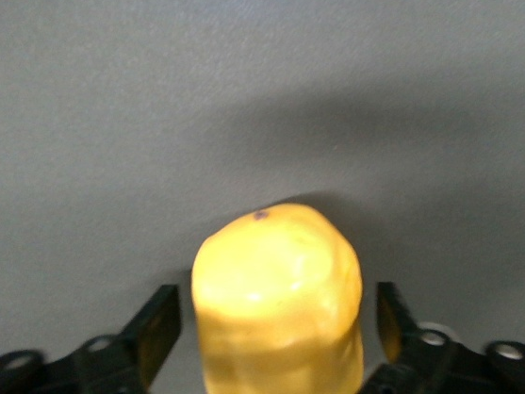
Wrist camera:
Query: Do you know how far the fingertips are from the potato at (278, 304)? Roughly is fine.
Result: Something like 6 centimetres.
